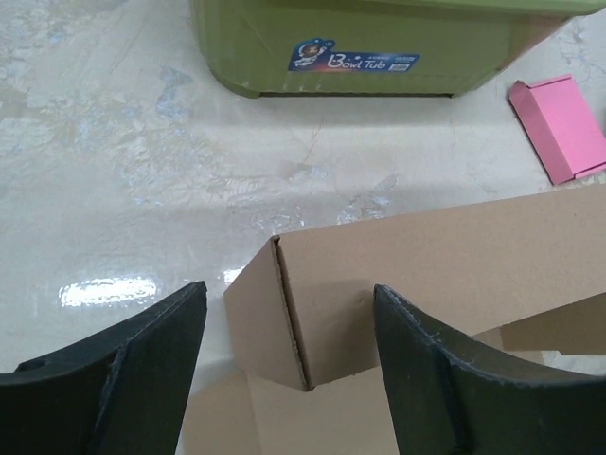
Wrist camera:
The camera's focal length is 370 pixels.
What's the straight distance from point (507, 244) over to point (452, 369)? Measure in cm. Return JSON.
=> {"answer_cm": 14.5}
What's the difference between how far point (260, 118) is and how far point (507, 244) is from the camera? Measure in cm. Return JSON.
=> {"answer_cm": 18.5}
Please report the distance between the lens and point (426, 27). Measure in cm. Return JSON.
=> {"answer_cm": 29.1}
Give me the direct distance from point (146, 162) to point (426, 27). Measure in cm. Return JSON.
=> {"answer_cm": 26.7}
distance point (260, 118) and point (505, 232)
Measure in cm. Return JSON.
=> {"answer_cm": 26.6}
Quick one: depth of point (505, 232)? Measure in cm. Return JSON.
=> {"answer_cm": 19.5}
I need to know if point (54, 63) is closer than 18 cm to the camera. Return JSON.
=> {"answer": false}
